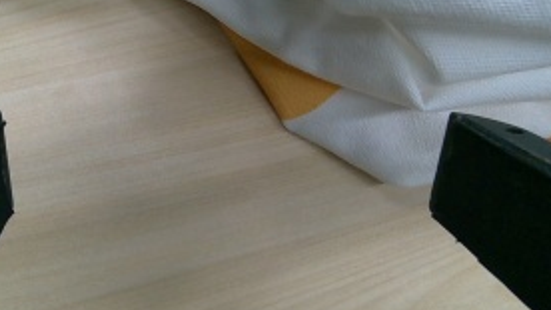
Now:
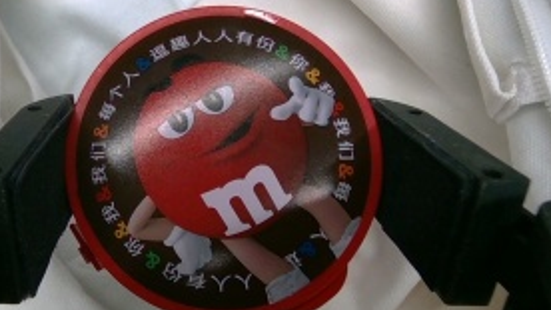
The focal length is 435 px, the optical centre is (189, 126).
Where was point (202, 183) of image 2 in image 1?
out of view
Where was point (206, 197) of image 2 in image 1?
out of view
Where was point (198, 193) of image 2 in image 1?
out of view
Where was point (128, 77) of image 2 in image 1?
out of view
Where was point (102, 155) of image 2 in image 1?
out of view
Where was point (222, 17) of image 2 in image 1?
out of view
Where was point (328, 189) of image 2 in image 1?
out of view
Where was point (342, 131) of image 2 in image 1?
out of view
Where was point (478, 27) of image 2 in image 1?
out of view
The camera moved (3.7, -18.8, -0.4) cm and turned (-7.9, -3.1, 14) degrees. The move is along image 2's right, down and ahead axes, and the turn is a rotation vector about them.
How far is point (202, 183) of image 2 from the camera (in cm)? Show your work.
Same point in image 1: out of view, so can't triangulate
Depth by eye ≈ 7.7 cm
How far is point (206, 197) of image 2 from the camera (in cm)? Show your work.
Same point in image 1: out of view, so can't triangulate
Depth by eye ≈ 7.7 cm
